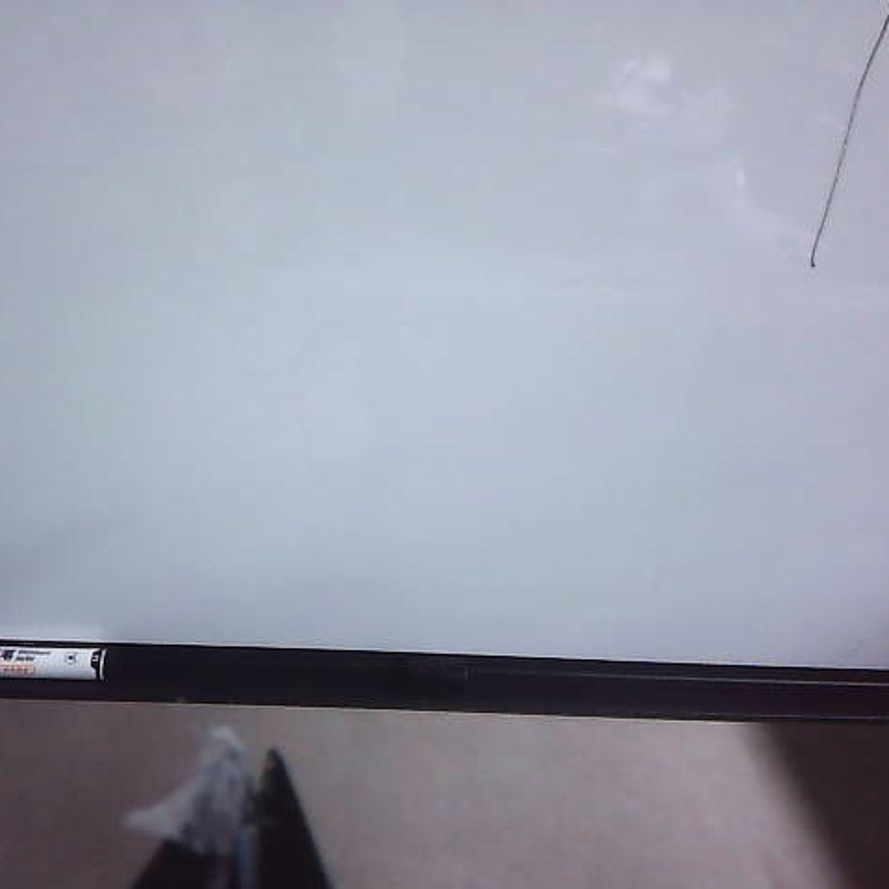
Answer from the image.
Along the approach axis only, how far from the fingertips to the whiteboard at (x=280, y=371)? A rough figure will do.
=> 30 cm
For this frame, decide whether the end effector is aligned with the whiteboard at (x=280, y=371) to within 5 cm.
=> No
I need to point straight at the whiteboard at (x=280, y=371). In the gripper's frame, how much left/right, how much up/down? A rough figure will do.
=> 2 cm left, 8 cm down
